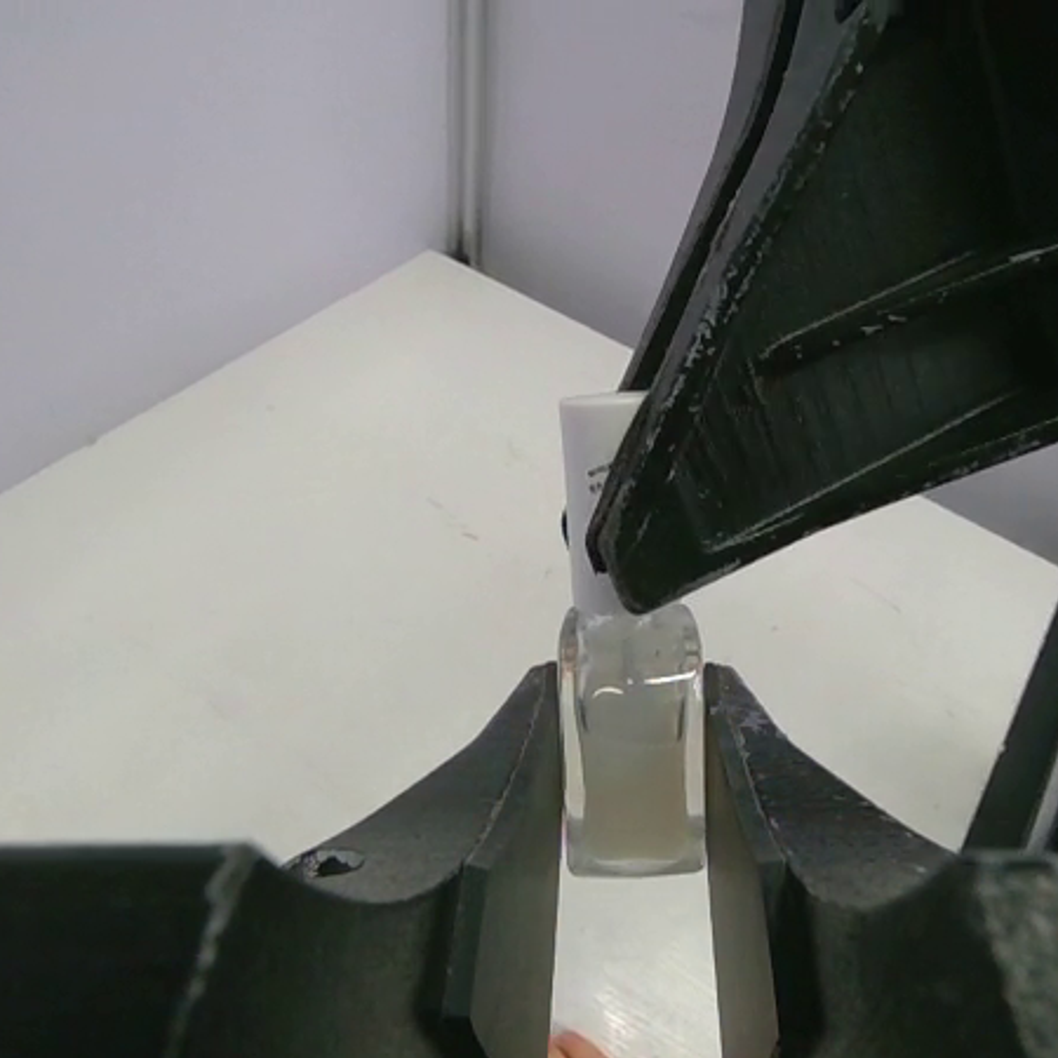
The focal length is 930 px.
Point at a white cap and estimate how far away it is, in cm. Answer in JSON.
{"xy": [591, 422], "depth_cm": 13.2}
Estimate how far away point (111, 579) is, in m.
0.63
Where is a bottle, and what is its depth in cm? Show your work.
Position in the image: (628, 668)
Edge pixels: (560, 634), (699, 634)
Size in the image = 699 − 560 = 139 px
True size ≈ 2.0 cm
Depth = focal length × true size / size in the image = 930 × 2.0 / 139 = 13.4 cm
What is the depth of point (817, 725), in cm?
64.5
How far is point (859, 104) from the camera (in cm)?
11.7
